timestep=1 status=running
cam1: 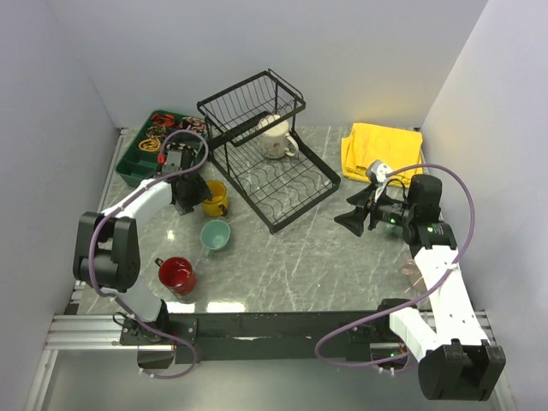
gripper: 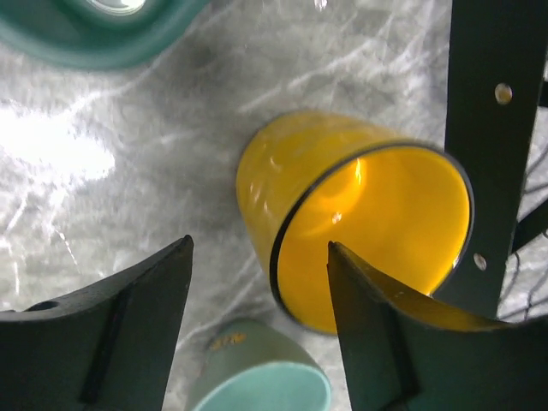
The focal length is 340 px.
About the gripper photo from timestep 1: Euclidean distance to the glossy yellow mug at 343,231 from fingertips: 7.2cm.
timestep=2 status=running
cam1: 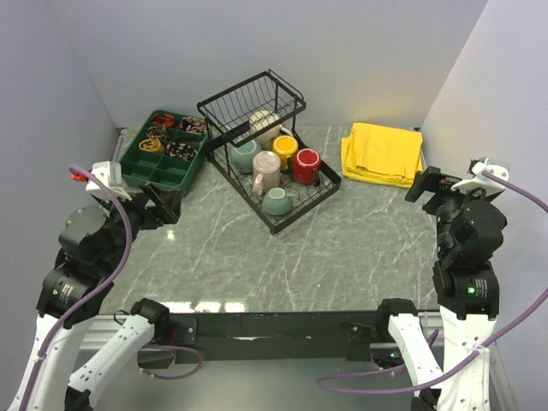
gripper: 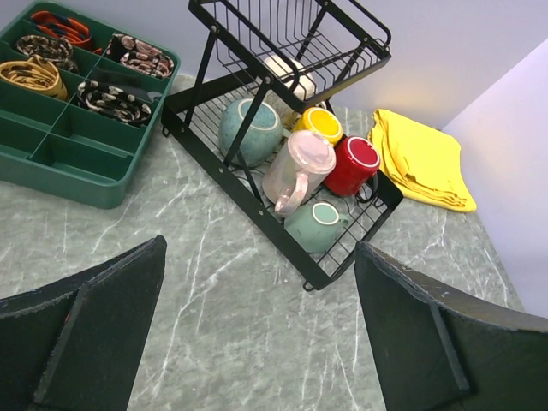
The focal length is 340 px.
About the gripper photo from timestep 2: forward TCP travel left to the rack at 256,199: 25.8cm.
